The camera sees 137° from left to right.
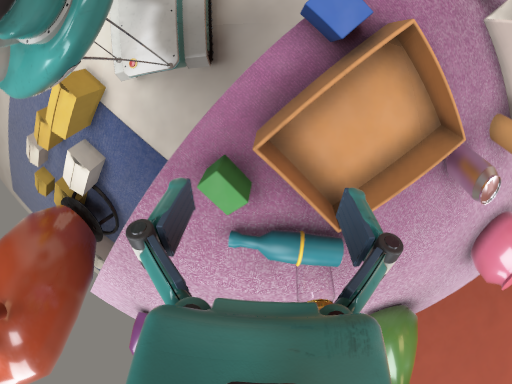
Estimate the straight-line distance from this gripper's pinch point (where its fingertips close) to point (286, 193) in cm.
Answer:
19.3

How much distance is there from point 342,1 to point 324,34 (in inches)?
2.07

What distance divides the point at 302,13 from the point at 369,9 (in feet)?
0.241

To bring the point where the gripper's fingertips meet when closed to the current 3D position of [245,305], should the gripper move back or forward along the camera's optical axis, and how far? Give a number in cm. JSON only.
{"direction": "back", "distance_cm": 7.9}

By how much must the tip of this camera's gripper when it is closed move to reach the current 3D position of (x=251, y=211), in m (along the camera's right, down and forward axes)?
(-0.014, 0.028, 0.215)

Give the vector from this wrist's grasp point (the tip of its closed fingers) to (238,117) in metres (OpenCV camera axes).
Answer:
(-0.030, -0.099, 0.128)

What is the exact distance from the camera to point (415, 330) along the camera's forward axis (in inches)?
17.56

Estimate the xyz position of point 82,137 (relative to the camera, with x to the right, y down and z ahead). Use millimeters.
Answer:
(-1271, -399, 1178)

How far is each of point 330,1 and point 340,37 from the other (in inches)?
1.51

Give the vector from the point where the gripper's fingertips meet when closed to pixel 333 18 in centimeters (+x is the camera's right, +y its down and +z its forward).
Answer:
(6.5, -16.6, 0.9)

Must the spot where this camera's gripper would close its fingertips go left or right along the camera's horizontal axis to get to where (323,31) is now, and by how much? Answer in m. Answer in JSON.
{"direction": "right", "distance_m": 0.066}

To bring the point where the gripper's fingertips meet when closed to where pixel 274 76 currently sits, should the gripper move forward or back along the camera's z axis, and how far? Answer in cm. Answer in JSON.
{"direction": "forward", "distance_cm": 9.4}

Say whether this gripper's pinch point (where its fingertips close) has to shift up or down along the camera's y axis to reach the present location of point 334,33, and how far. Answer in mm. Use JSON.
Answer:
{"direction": "up", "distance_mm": 157}

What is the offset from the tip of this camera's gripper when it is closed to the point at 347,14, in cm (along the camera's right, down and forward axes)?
(7.9, -17.1, 0.4)

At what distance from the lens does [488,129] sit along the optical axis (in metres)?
0.207

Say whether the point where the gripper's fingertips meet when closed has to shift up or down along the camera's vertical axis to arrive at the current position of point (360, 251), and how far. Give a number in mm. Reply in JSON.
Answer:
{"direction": "down", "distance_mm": 27}

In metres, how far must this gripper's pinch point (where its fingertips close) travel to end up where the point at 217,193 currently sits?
0.149

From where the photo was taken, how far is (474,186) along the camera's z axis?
0.187m

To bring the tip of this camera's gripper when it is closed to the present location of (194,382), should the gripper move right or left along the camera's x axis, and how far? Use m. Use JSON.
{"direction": "left", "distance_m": 0.021}

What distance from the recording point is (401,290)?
0.487 m
